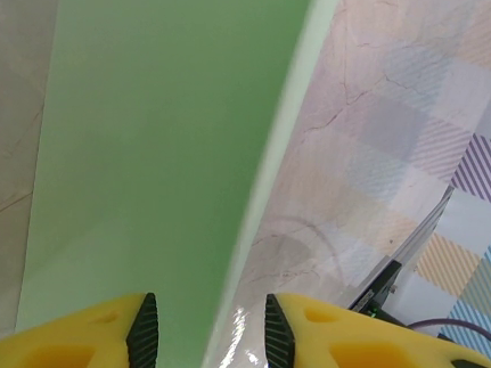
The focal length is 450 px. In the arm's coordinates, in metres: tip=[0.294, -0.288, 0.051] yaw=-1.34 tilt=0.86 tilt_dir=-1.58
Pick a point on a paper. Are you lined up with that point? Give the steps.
Paper: pixel (169, 99)
Going straight down, the gripper lands at: (107, 235)
Error right in the image ≈ 0.022 m
Error up in the image ≈ 0.029 m
Image right, in the arm's axes = (cos(yaw), sin(yaw)) = (cos(-1.34), sin(-1.34)) = (0.229, -0.973)
Image up, in the arm's axes = (-sin(yaw), cos(yaw)) = (0.973, 0.229)
Move = error right × image right + error up × image up = 0.022 × (0.229, -0.973) + 0.029 × (0.973, 0.229) = (0.033, -0.015) m
New position = tip + move = (0.294, -0.288) + (0.033, -0.015) = (0.327, -0.303) m
Distance to move = √(0.033² + (-0.015)²) = 0.036 m
Lined up (within 0.02 m)? 0.036 ≥ 0.02, so no
